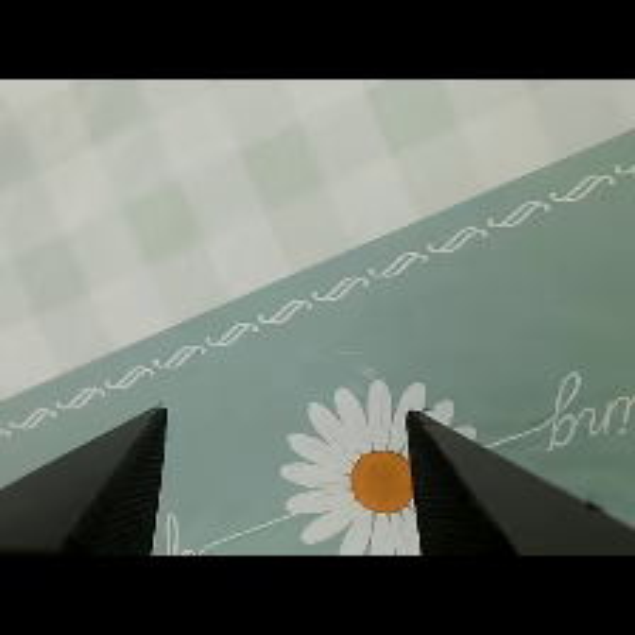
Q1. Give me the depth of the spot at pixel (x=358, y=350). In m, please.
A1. roughly 0.393 m

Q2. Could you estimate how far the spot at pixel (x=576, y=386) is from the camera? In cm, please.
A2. roughly 37.5 cm

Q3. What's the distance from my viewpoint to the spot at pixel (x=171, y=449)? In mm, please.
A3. roughly 413 mm

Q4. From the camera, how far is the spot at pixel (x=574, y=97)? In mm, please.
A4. roughly 365 mm

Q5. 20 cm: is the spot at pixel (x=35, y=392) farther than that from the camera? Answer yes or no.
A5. yes

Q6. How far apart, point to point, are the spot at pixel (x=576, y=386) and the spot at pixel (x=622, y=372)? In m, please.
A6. roughly 0.025 m

